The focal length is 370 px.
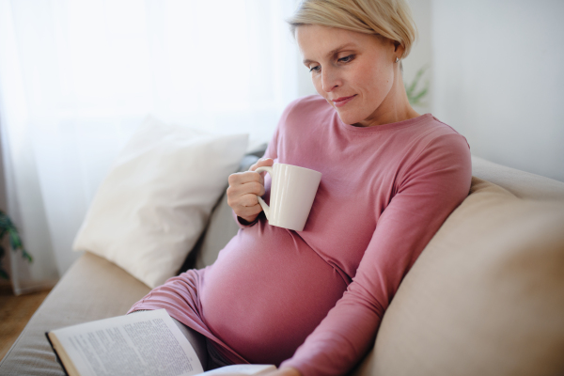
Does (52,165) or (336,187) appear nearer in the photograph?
(336,187)

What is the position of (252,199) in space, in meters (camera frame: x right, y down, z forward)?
(-0.07, 0.03, 0.87)

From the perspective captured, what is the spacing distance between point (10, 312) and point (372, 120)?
2.01 meters

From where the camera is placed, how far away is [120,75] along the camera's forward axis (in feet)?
6.06

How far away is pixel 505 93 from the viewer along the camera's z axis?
1047 mm

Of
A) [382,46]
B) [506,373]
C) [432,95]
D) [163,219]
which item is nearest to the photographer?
[506,373]

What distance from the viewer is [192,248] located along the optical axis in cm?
132

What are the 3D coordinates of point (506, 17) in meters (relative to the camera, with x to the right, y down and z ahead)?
(0.60, -0.46, 1.01)

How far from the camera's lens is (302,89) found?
6.07 ft

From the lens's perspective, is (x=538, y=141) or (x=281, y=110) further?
(x=281, y=110)

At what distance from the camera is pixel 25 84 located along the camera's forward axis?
1.83 m

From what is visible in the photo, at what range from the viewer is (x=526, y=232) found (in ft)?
1.80

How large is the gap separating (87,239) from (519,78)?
4.78 feet

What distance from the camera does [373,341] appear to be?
658mm

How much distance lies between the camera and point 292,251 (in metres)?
0.84

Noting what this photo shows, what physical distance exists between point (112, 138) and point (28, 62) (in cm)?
51

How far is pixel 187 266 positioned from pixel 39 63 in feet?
4.25

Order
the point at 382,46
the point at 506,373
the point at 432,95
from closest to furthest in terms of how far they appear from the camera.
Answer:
the point at 506,373 → the point at 382,46 → the point at 432,95

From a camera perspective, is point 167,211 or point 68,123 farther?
point 68,123

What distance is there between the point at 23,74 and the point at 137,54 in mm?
554

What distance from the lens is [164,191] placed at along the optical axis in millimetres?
1304

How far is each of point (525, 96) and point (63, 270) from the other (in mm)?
2259

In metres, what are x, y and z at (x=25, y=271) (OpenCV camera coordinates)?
(-1.43, 0.47, 2.10)
